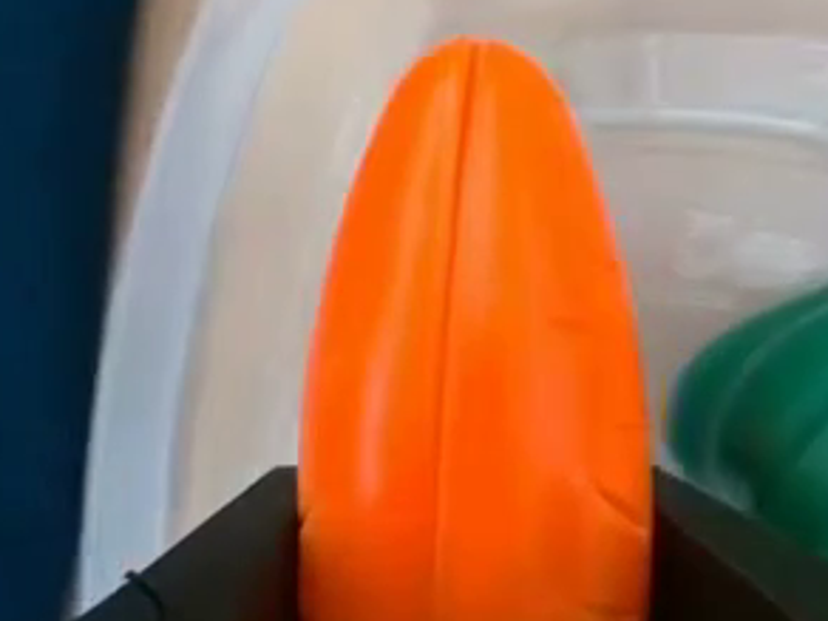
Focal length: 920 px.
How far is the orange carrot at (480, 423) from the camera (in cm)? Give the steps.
True size: about 3.1 cm
Opposite edges: (304, 423), (647, 423)
Size in pixels = 647 - 304 = 343 px
Depth = focal length * true size / size in pixels = 920 * 3.1 / 343 = 8.3 cm
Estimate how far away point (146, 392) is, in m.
0.168
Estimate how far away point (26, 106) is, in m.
0.158
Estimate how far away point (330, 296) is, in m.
0.088
